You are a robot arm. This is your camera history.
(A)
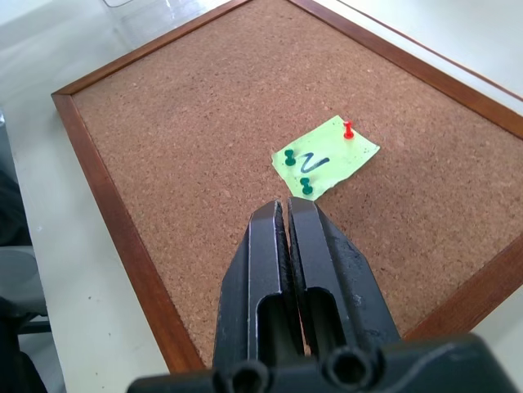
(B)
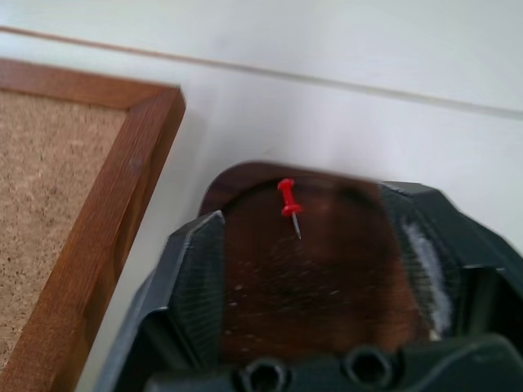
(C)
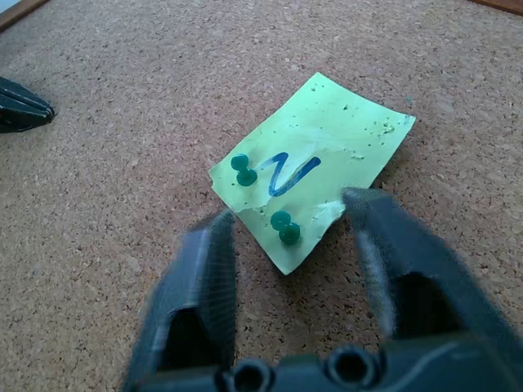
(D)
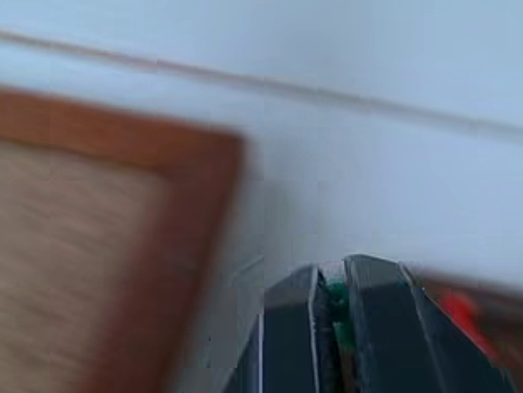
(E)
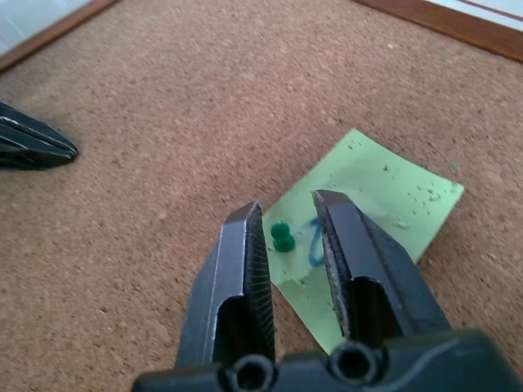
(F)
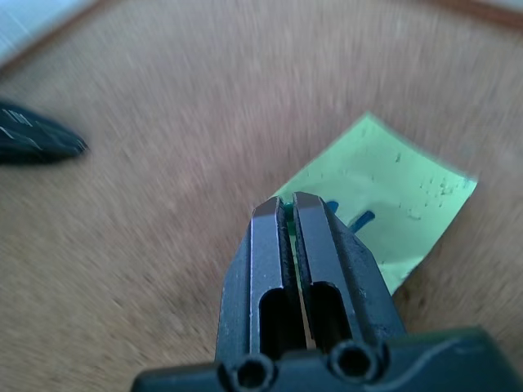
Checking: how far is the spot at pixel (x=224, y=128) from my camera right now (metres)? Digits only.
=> 0.166
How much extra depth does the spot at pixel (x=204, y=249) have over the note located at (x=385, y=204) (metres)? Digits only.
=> 0.020
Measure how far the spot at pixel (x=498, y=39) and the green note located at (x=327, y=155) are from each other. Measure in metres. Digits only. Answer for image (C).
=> 0.096
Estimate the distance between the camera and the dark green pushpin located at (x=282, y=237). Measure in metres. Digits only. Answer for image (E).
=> 0.119
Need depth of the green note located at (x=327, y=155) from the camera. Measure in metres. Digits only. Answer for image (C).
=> 0.130
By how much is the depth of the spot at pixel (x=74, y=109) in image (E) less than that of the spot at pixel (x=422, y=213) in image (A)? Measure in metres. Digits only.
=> 0.035
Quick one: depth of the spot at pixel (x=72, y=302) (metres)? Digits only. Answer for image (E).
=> 0.129
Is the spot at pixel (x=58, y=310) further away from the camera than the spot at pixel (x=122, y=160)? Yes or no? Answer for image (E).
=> No.
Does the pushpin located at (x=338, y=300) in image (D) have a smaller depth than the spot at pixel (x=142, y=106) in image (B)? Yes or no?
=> Yes.
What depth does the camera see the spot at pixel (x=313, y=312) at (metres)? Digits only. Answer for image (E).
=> 0.113
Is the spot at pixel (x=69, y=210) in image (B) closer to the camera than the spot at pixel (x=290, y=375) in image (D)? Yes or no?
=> No.
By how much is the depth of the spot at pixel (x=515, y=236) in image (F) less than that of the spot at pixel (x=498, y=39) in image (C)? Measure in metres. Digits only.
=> 0.025
